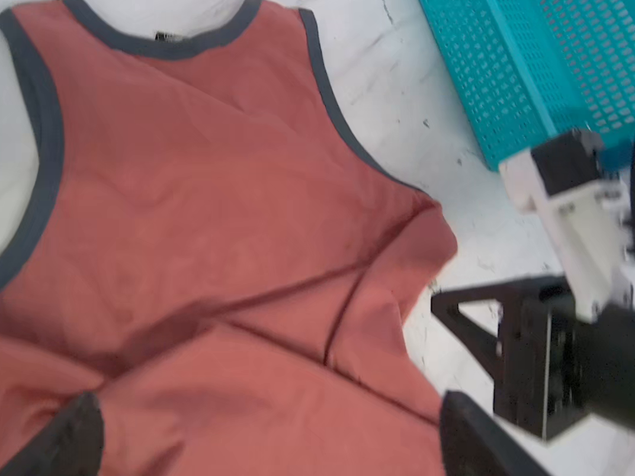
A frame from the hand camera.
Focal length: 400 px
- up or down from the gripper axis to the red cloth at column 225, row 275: down
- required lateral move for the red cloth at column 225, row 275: left
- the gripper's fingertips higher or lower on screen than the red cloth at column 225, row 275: lower
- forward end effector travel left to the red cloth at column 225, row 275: 20.9 cm
